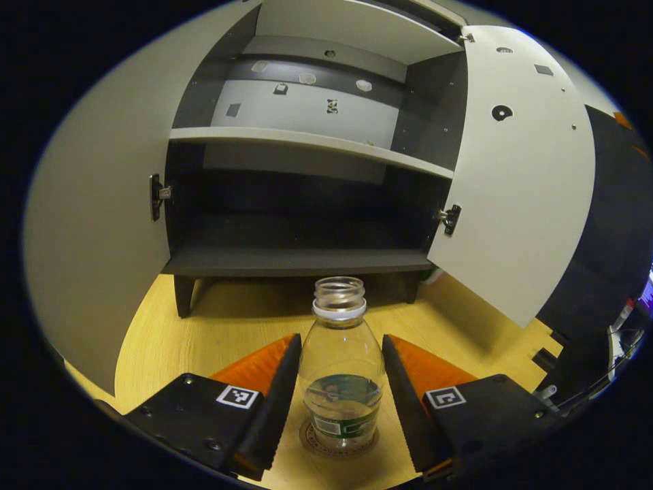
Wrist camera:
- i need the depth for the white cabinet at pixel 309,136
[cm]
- Looks like 23.7 cm.
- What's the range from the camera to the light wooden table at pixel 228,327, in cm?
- Roughly 29.8 cm from the viewpoint.
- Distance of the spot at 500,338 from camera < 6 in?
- no
